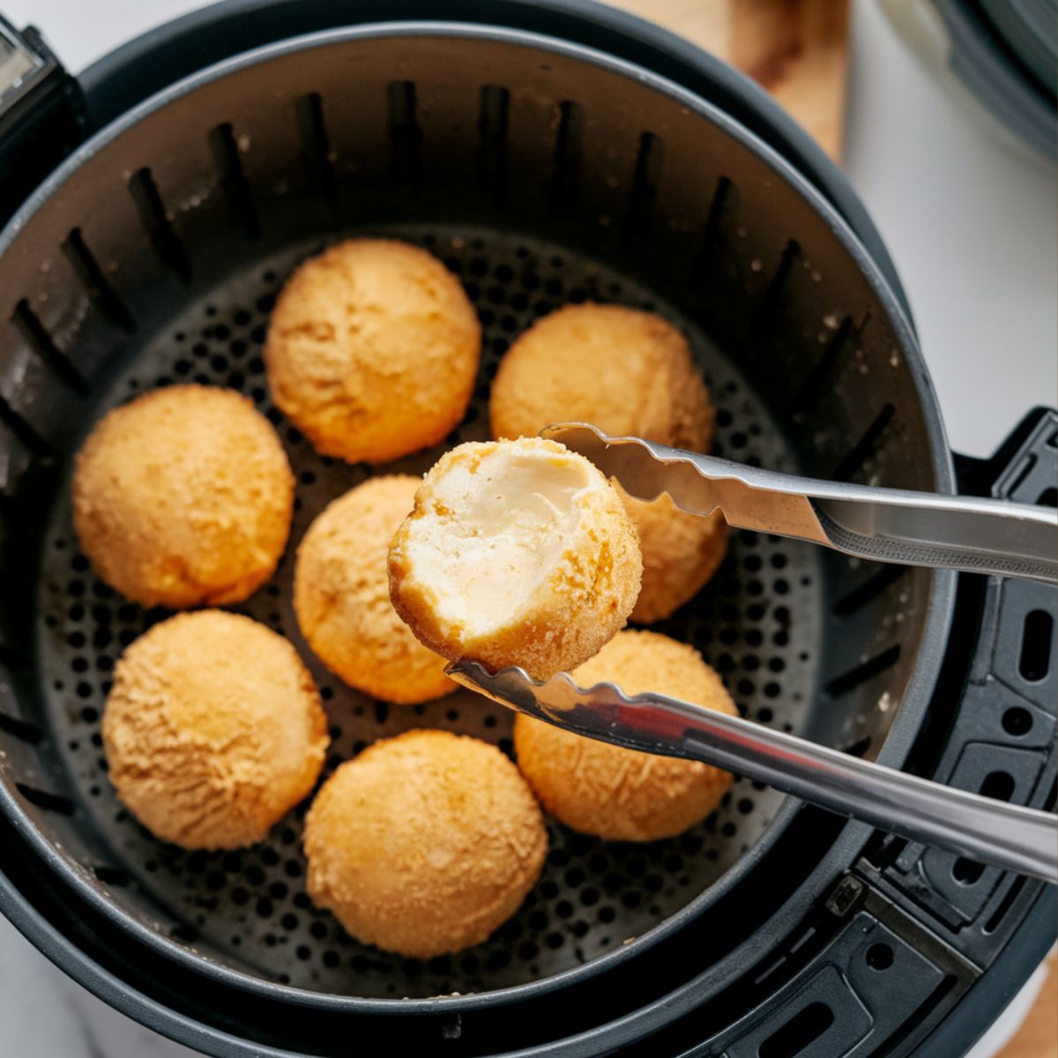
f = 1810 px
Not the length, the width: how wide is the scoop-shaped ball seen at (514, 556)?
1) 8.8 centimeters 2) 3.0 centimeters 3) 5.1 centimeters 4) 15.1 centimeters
3
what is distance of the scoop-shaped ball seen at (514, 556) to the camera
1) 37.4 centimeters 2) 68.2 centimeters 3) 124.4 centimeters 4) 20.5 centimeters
1
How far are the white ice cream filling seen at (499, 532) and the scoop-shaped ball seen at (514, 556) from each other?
0.6 centimeters.
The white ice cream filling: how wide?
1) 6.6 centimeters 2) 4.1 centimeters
2
